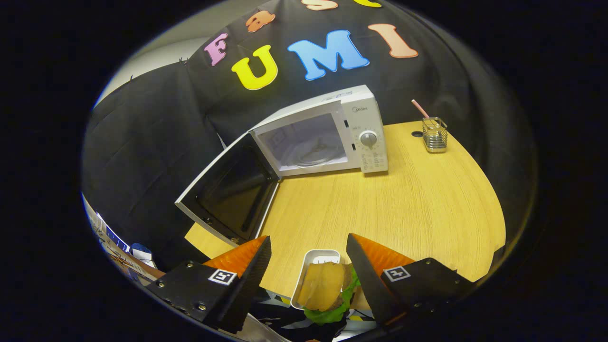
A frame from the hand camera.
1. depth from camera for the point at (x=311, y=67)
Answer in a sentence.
The point at (x=311, y=67) has a depth from the camera of 583 mm.
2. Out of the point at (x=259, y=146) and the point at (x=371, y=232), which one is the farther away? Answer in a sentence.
For the point at (x=259, y=146) versus the point at (x=371, y=232), the deeper object is the point at (x=259, y=146).
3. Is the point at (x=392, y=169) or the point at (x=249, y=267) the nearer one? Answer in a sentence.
Of the point at (x=392, y=169) and the point at (x=249, y=267), the camera is closer to the point at (x=249, y=267).
